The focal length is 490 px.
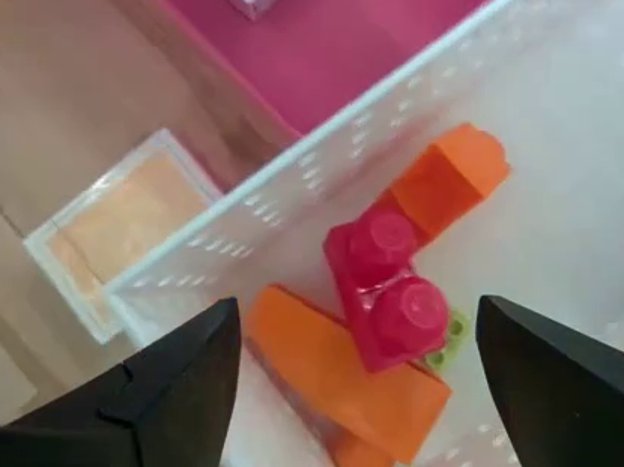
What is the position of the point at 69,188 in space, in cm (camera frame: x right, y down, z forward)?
(-12.8, -2.4, 26.3)

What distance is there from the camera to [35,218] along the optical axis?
26.2 centimetres

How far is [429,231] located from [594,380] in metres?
0.143

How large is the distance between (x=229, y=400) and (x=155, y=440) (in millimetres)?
31

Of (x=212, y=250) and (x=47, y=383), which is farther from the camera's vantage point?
(x=47, y=383)

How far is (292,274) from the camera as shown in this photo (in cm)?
25.0

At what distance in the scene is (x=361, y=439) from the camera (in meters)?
0.228

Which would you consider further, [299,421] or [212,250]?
[299,421]

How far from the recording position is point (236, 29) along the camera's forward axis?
0.880 ft

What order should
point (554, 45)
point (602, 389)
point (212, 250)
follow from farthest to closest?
1. point (554, 45)
2. point (212, 250)
3. point (602, 389)

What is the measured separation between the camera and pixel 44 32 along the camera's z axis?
0.894 feet

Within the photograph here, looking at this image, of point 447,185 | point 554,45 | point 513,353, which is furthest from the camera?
point 554,45

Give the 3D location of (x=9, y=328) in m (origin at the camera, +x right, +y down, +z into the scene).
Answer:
(-0.157, 0.049, 0.256)

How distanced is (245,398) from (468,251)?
13.5 centimetres

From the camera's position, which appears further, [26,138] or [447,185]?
[26,138]

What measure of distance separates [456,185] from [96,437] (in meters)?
0.169

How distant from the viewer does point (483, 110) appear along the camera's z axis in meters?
0.256

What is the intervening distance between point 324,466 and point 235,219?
13.0 cm

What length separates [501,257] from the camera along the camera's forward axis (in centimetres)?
24.7

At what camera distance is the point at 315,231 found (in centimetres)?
25.2

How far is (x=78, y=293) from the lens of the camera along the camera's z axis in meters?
0.237

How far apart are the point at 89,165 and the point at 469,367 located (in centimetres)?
22.4

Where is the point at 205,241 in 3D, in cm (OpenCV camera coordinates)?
(-3.3, 0.2, 15.2)
